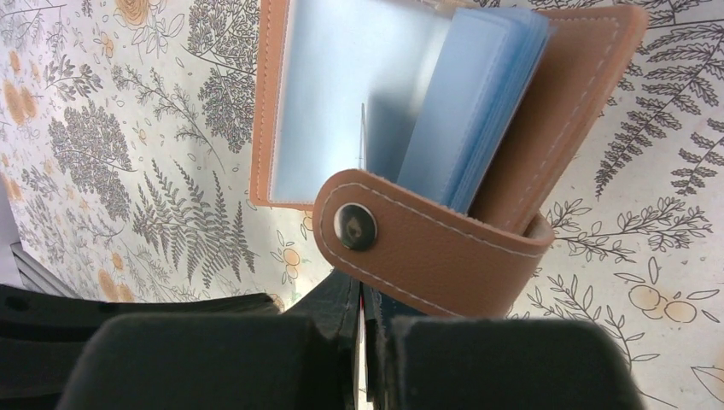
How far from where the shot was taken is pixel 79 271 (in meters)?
0.43

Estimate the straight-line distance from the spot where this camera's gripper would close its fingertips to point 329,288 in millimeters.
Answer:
53

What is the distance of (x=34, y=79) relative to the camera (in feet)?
1.14

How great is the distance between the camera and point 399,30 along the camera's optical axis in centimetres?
13.0

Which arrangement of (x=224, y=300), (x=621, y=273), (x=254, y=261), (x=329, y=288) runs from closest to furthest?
(x=329, y=288) < (x=621, y=273) < (x=224, y=300) < (x=254, y=261)

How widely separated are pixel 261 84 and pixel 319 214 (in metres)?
0.10

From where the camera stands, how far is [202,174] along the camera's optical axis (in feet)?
0.81

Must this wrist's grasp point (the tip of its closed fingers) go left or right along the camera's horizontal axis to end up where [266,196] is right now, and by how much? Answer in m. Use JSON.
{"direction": "left", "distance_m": 0.045}

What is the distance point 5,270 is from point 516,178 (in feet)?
2.54

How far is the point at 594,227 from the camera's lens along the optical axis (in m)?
0.13

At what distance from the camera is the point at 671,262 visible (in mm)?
121

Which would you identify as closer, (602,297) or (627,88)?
(627,88)

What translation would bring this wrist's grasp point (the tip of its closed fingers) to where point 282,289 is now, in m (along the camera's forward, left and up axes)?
(0.085, 0.052, -0.032)

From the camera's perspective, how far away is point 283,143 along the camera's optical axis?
0.521 feet

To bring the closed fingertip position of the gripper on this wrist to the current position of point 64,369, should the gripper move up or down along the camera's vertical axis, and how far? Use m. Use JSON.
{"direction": "down", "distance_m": 0.043}

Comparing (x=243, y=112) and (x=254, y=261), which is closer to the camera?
(x=243, y=112)

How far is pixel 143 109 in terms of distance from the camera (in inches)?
10.31

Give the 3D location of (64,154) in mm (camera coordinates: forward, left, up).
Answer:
(360, 297, 54)

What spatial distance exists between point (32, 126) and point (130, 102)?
0.692 feet

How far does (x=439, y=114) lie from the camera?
0.10 metres

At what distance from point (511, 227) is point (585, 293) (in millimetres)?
80

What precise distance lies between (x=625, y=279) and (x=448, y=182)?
8.9cm

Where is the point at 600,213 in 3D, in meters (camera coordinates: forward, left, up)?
(0.128, -0.082, -0.002)

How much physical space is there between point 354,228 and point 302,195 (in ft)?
0.34

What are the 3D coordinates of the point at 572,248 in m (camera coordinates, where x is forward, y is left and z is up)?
(0.136, -0.077, -0.015)

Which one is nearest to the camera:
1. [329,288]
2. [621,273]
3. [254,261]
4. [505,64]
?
[505,64]
